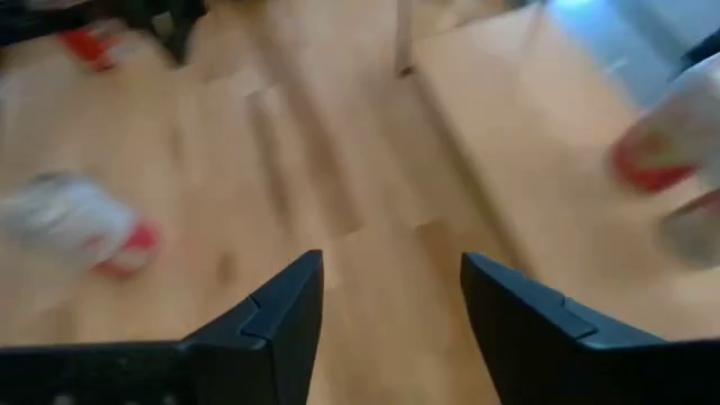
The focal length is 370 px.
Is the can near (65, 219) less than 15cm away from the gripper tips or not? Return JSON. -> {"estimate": false}
